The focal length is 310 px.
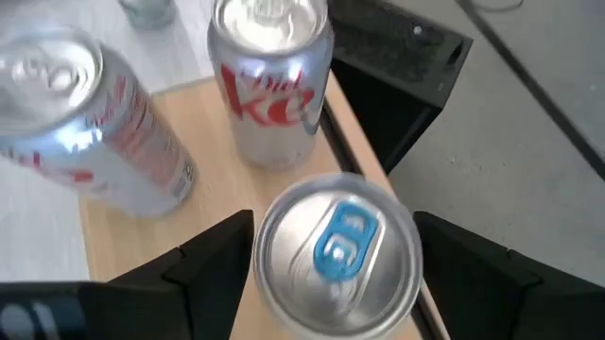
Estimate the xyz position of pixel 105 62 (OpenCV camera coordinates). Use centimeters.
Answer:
(-8.5, -4.6, 12.7)

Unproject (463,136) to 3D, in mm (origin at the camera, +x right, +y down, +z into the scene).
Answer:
(669, -151, 1303)

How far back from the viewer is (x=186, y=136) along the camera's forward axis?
248mm

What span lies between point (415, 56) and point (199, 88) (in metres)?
0.593

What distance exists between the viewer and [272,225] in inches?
3.53

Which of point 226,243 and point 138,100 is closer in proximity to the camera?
point 226,243

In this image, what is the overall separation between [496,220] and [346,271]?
131.7 cm

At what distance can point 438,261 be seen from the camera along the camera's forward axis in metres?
0.088

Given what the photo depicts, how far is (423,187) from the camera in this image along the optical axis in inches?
47.32

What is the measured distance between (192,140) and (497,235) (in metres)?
1.247

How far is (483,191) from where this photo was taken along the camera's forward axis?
121.6 centimetres

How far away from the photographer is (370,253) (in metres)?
0.087

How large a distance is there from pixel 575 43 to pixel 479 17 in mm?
490

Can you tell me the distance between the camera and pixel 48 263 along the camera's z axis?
249 millimetres

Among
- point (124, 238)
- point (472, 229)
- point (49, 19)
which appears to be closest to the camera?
point (124, 238)

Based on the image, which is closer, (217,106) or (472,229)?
(217,106)

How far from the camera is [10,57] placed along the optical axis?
0.393 ft
